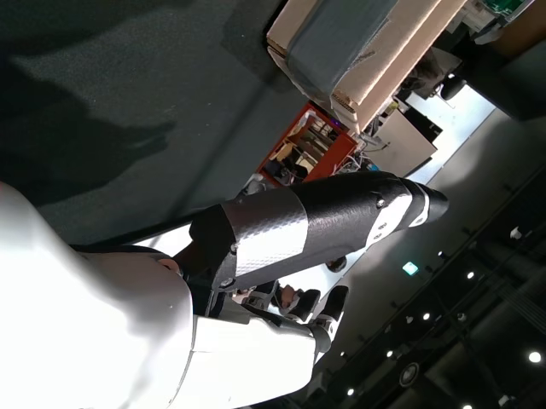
the spot at pixel (178, 124) depth estimate	10 inches
the spot at pixel (205, 99) depth estimate	10 inches
the spot at pixel (293, 57) depth estimate	10 inches
the spot at pixel (206, 31) depth estimate	8 inches
the spot at pixel (214, 184) depth estimate	17 inches
the spot at pixel (172, 26) depth estimate	7 inches
Distance (the spot at pixel (235, 102), the spot at pixel (172, 26))	5 inches
Euclidean the spot at pixel (293, 57)–the spot at pixel (206, 31)	3 inches
